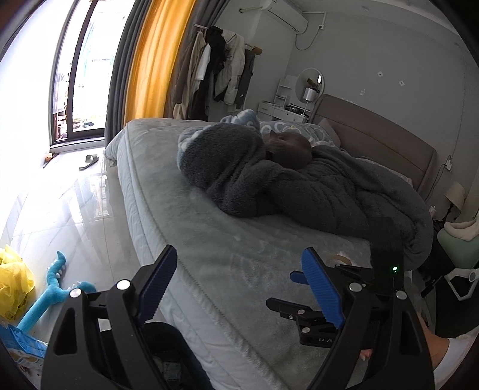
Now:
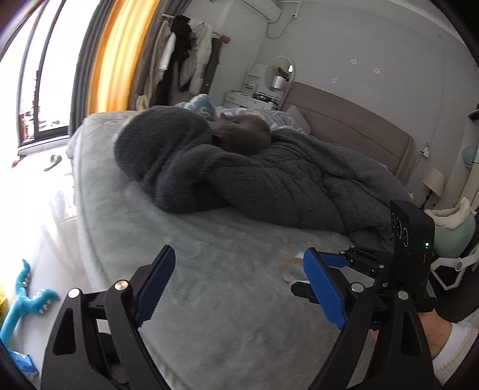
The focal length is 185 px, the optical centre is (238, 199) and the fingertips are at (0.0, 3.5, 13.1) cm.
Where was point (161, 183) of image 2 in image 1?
[230, 191]
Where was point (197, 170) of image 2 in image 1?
[263, 182]
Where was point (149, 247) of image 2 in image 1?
[223, 244]
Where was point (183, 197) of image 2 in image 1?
[248, 203]
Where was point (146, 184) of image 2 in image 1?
[213, 191]
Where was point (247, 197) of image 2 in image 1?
[299, 206]
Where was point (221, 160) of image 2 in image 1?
[281, 174]
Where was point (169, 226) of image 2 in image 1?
[236, 228]
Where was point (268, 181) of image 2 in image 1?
[315, 193]
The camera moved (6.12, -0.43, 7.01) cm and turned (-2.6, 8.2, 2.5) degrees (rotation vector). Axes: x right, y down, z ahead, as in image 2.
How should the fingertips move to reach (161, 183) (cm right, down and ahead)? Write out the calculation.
In image 1: (230, 191)
Lens distortion: too large to triangulate
Estimated depth ≈ 29.1 cm
Right of the camera ≈ -12.9 cm
Down from the camera ≈ -2.6 cm
Offset = (right, down, depth) - fingertips = (-12.9, -2.6, 29.1) - (0.0, 3.5, 13.1) = (-12.9, -6.1, 16.0) cm
Between the fingers? no
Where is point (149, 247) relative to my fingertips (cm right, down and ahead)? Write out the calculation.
In image 1: (223, 244)
Lens distortion: too large to triangulate
Estimated depth ≈ 23.7 cm
Right of the camera ≈ -12.8 cm
Down from the camera ≈ 7.0 cm
Offset = (right, down, depth) - fingertips = (-12.8, 7.0, 23.7) - (0.0, 3.5, 13.1) = (-12.8, 3.5, 10.6) cm
Between the fingers? no
